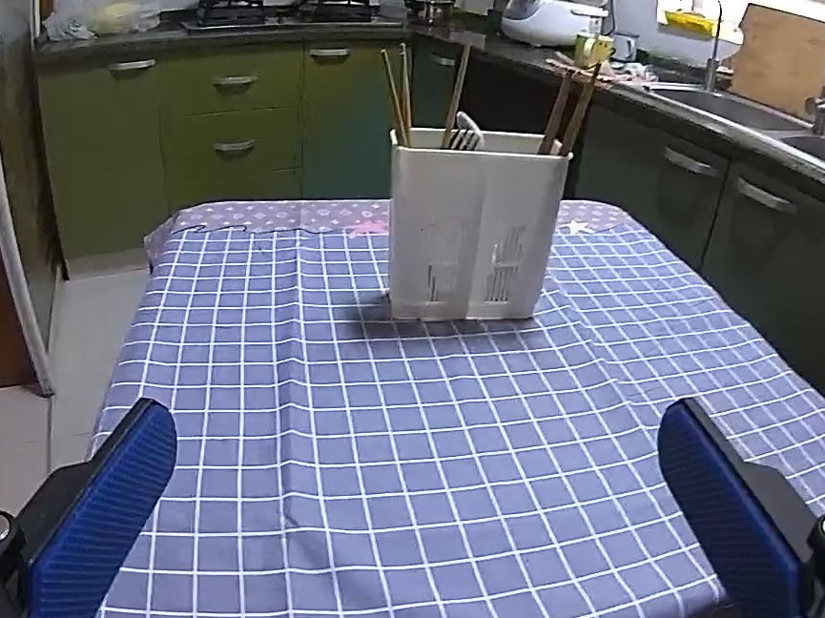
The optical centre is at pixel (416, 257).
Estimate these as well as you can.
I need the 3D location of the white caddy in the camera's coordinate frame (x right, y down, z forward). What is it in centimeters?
5.3, -1.1, 47.9
